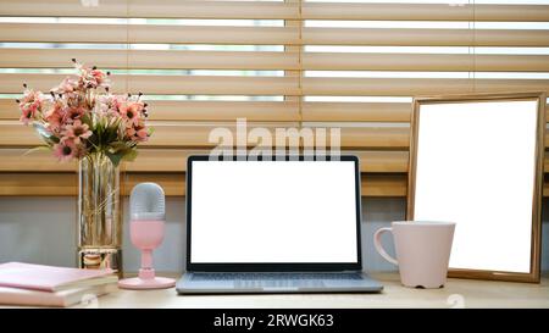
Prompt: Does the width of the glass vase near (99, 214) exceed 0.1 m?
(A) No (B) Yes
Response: A

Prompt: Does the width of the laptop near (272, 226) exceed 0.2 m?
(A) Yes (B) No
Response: A

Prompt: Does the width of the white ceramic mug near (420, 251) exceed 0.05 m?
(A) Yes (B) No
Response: A

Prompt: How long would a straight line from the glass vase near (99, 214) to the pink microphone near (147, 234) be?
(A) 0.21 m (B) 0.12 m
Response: B

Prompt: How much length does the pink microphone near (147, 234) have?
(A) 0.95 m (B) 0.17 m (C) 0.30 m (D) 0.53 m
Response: B

